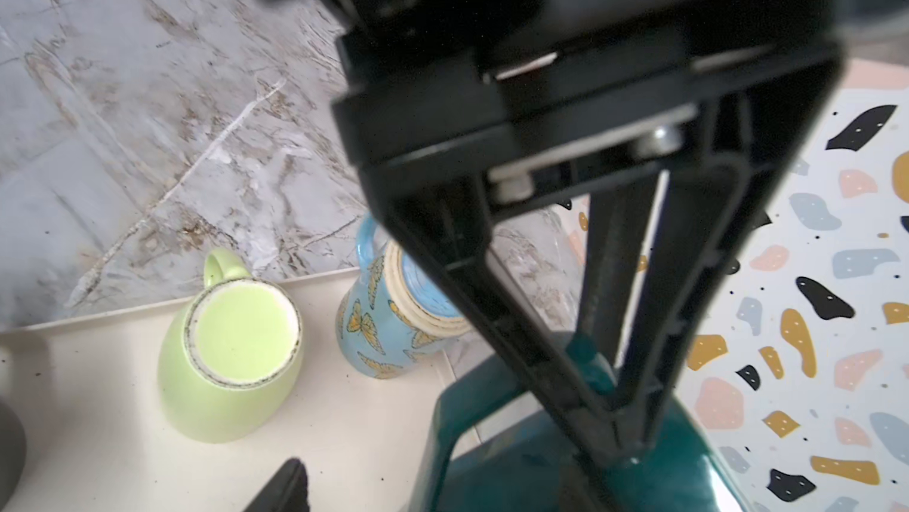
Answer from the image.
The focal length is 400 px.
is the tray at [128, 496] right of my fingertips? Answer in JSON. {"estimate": false}
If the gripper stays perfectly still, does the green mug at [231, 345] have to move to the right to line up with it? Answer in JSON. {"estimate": true}
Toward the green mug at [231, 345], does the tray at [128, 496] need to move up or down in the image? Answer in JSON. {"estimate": "up"}
